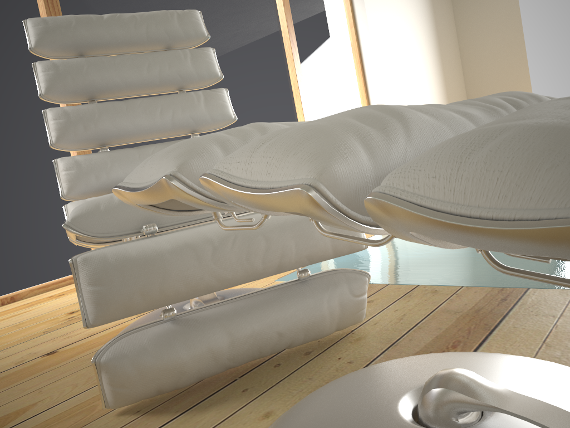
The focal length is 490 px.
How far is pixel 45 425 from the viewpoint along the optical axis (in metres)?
0.90

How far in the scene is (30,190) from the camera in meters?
2.33

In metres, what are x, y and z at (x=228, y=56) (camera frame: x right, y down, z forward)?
(-0.38, -0.97, 3.36)

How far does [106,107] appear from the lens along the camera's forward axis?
145 cm

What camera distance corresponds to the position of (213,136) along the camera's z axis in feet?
1.59

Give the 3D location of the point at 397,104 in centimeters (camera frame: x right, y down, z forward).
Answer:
(109, -91, 477)

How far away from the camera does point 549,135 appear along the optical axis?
23cm

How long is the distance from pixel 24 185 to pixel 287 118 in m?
1.99

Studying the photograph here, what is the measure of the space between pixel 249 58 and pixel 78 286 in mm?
2920

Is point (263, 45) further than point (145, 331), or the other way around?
point (263, 45)

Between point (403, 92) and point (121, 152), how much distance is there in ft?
12.9

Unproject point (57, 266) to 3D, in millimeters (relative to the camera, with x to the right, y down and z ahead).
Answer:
(-1103, 326, 2387)

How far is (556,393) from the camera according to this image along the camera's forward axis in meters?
0.59

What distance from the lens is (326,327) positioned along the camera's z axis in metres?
1.00

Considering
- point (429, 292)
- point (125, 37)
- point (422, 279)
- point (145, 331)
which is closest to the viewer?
point (145, 331)

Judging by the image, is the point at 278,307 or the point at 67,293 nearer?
the point at 278,307

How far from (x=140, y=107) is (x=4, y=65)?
1236 millimetres

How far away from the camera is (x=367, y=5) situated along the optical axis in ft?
14.8

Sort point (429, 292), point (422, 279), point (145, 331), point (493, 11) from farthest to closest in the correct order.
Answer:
point (493, 11)
point (422, 279)
point (429, 292)
point (145, 331)

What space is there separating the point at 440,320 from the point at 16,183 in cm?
203

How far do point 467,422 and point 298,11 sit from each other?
3848 millimetres

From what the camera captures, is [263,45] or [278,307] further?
[263,45]

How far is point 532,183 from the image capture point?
0.22m
